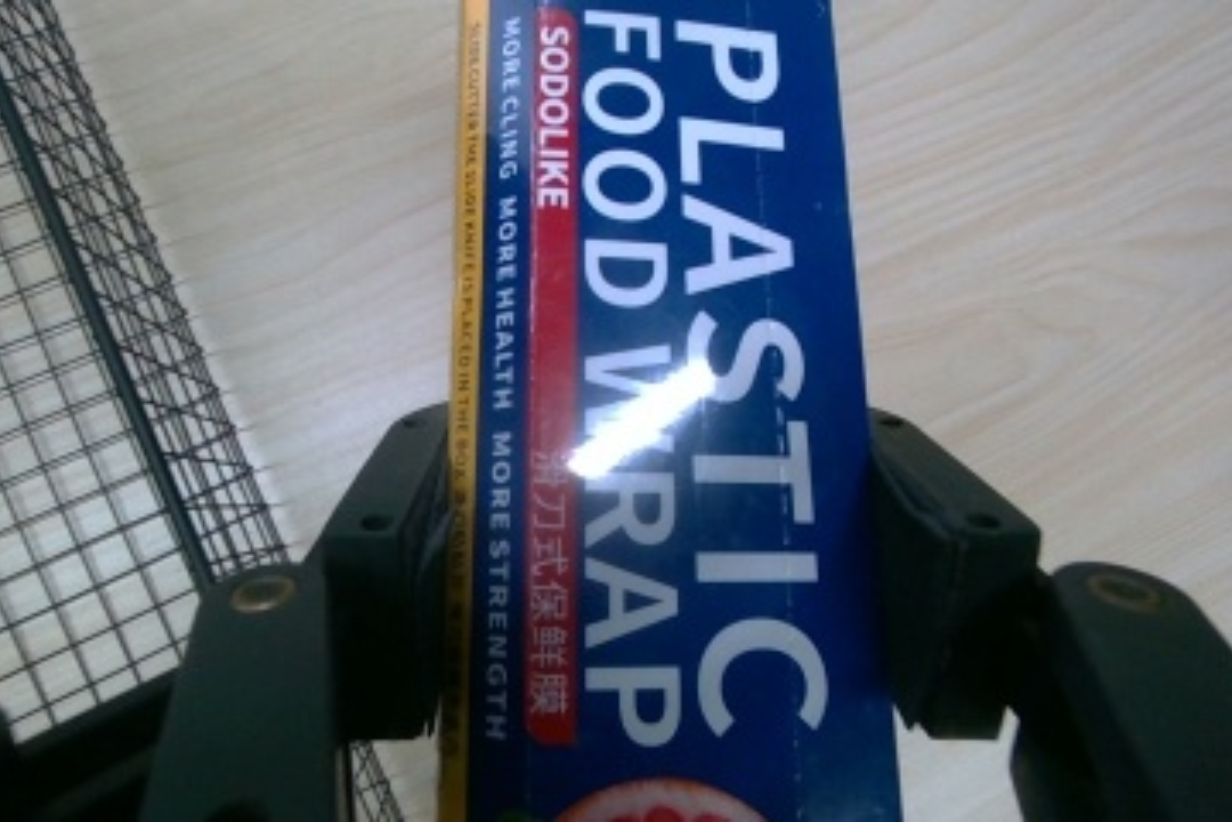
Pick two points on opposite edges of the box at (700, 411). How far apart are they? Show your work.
Real span ≈ 4.9 cm
Edge pixels: (453, 411), (864, 411)
Span in pixels = 864 - 453 = 411 px
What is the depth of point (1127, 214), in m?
0.277
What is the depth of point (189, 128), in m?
0.235
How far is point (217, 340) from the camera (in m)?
0.231
